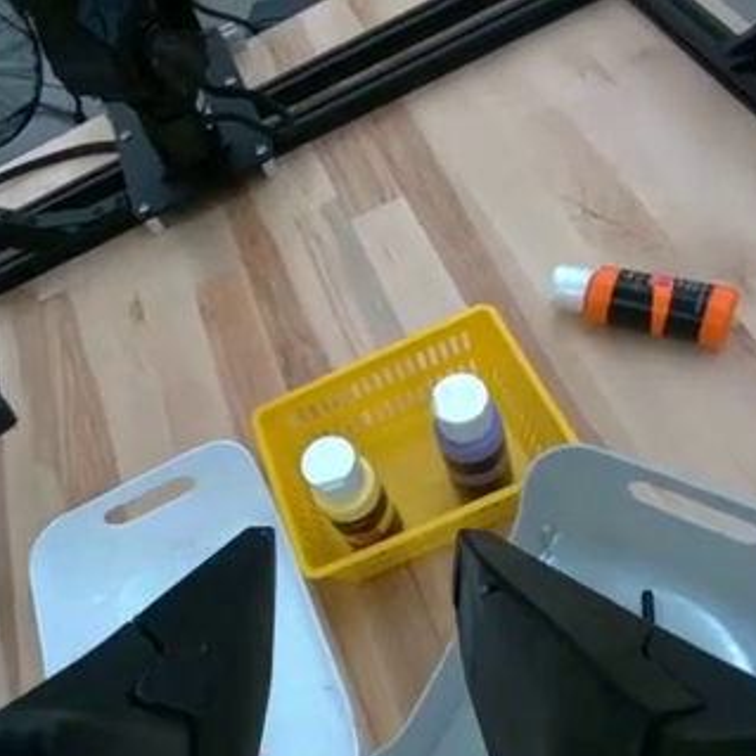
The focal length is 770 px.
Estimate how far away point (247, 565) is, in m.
0.091
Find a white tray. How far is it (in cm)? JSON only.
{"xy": [107, 565], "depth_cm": 46.9}
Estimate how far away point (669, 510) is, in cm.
35.8
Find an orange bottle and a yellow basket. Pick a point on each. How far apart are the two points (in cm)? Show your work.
Orange bottle: at (669, 306), depth ≈ 43.1 cm
Yellow basket: at (366, 401), depth ≈ 46.7 cm
Difference across the image ≈ 17.5 cm
Depth difference = 46.7 − 43.1 = 3.6 cm
Straight-line distance = √(difference across the image² + depth difference²) = √(17.5² + 3.6²) = 17.9 cm
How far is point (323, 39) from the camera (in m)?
0.698
